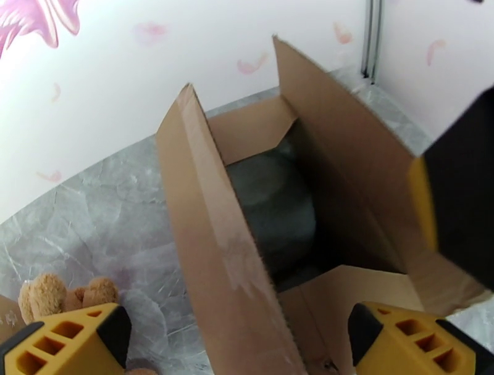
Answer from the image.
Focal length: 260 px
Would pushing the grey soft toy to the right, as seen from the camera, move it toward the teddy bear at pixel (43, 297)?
no
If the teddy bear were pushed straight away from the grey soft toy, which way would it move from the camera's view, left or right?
left
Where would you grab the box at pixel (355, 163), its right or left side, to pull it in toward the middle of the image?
left
